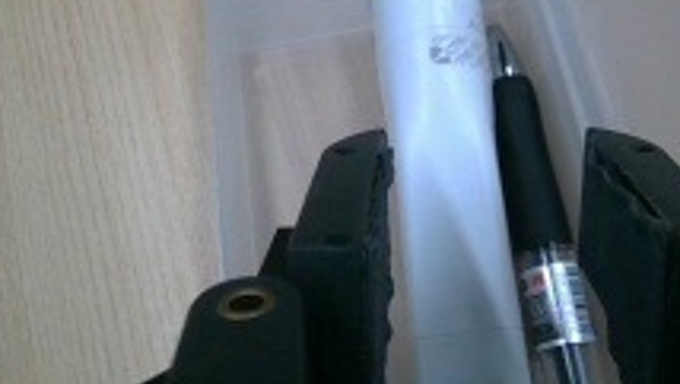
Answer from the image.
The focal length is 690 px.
Pixel (201,138) sits 163 mm from the camera.
Pixel (106,207) has a depth from the camera of 160 mm.
In the depth comparison of pixel (421,179) and pixel (284,68), the closer one is pixel (421,179).
Seen from the camera, pixel (106,93) lies at a depth of 170 mm.
